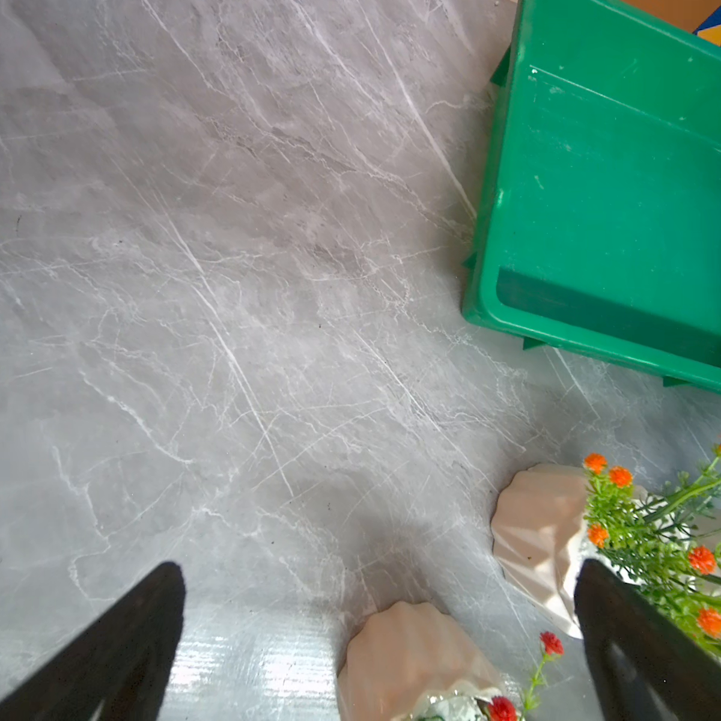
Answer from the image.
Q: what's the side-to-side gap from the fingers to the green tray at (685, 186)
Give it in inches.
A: right 10.7 inches
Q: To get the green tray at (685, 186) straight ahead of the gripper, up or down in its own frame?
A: up
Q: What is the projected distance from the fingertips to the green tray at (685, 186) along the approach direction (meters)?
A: about 0.325 meters
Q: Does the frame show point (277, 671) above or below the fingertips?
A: below
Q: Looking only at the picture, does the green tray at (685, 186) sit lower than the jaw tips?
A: no
